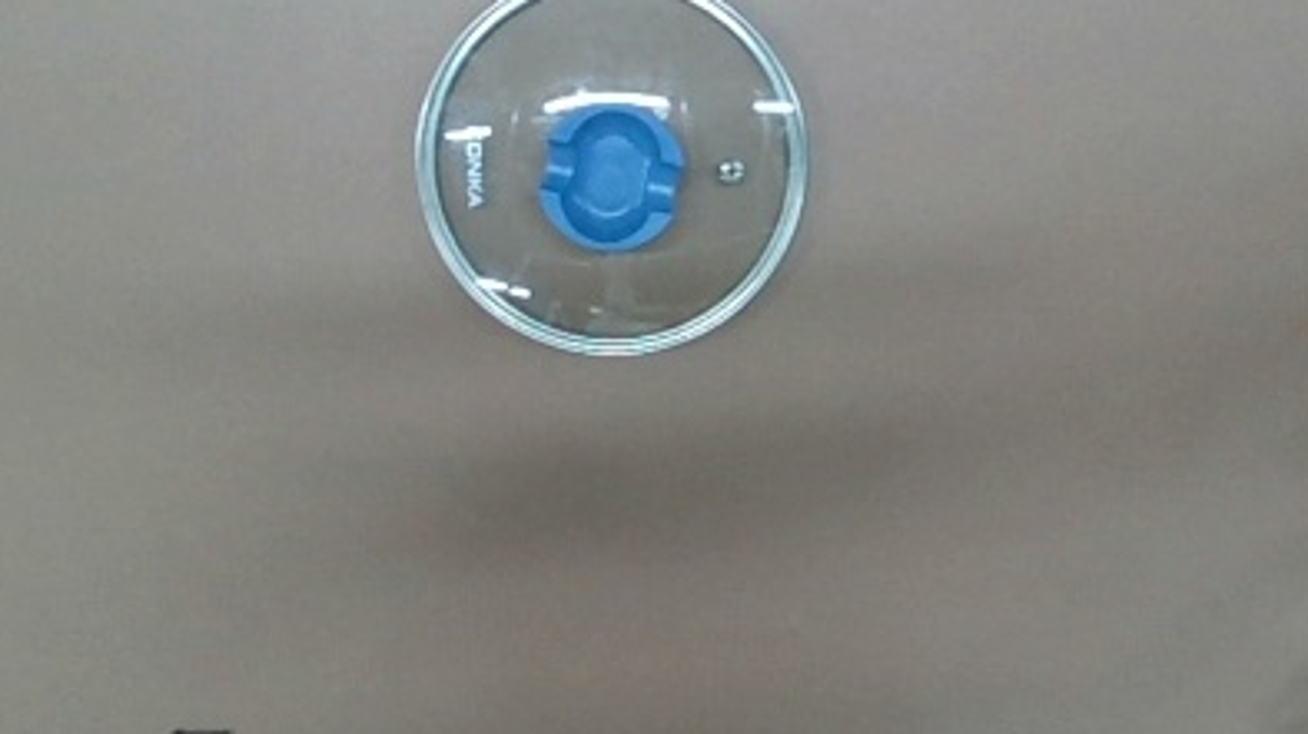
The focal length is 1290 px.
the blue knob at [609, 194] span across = 54 mm.
